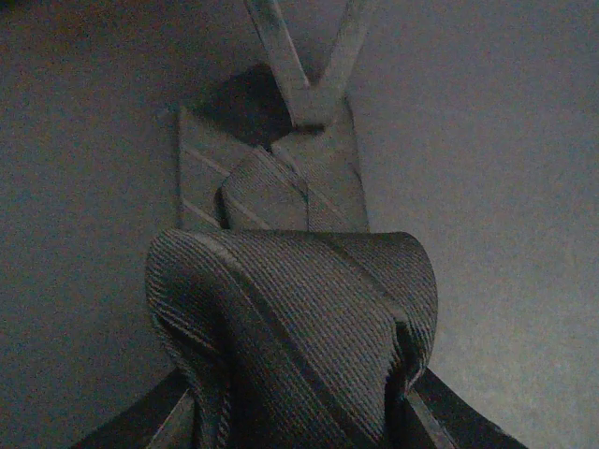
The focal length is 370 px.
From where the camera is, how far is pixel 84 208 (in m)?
0.141

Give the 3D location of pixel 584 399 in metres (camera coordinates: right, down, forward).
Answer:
(0.087, 0.053, 0.111)

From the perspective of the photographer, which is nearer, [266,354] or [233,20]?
[266,354]

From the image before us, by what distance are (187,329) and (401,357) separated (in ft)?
0.139

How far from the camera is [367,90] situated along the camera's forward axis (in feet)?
0.593

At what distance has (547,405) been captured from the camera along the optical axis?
0.361ft

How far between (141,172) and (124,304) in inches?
2.23

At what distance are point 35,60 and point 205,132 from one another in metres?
0.106

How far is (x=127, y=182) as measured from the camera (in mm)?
148

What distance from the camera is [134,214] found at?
140 millimetres

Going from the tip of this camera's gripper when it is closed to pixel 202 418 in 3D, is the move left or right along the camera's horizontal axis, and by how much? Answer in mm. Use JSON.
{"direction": "left", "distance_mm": 19}

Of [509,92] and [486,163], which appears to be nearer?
[486,163]

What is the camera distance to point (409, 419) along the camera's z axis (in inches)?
2.44

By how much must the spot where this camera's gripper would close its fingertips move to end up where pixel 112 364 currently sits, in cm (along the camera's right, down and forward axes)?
(-5.9, 0.9, 1.7)

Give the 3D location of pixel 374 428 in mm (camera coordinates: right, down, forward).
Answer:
(14, 36, 66)

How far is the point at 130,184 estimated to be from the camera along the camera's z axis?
5.81 inches

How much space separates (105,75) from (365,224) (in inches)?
5.87

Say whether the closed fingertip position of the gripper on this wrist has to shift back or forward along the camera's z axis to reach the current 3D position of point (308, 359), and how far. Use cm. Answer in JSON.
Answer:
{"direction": "back", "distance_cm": 2.8}

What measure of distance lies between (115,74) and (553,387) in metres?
0.224

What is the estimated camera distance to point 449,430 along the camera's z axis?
0.052 metres

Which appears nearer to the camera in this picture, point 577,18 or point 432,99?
point 432,99

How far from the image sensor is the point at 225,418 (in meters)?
0.077

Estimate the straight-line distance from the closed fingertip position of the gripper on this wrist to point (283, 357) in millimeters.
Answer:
29

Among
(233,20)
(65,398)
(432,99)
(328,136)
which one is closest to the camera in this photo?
(65,398)

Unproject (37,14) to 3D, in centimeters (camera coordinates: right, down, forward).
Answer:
(-14.9, -12.1, 20.6)

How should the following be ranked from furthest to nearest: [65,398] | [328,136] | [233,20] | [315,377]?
[233,20]
[328,136]
[65,398]
[315,377]

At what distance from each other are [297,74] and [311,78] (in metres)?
0.054
